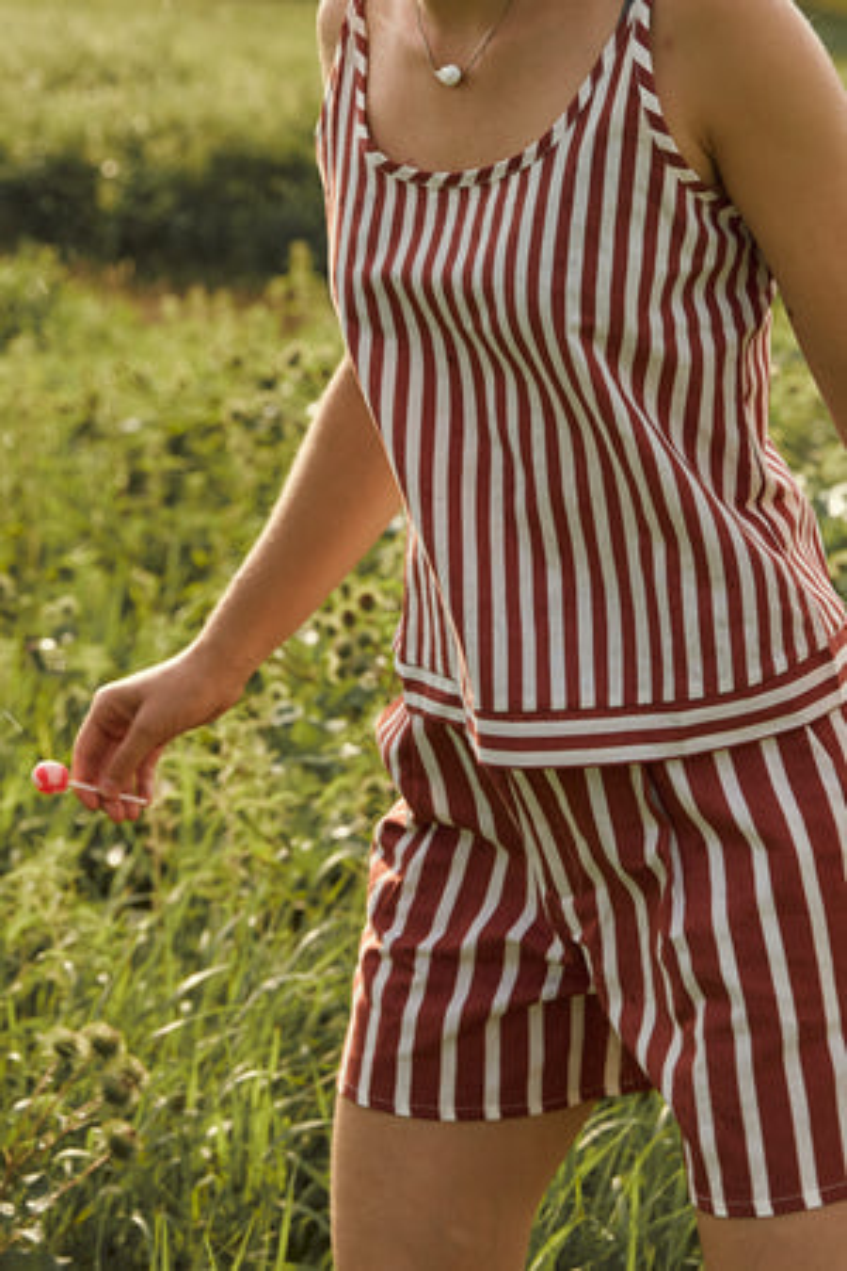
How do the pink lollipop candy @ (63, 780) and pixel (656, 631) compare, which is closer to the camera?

Pixel (656, 631).

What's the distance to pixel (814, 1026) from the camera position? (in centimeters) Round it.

229 centimeters.

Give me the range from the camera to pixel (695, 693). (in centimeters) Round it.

231 centimeters.

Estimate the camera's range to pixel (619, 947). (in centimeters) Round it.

235 centimeters.

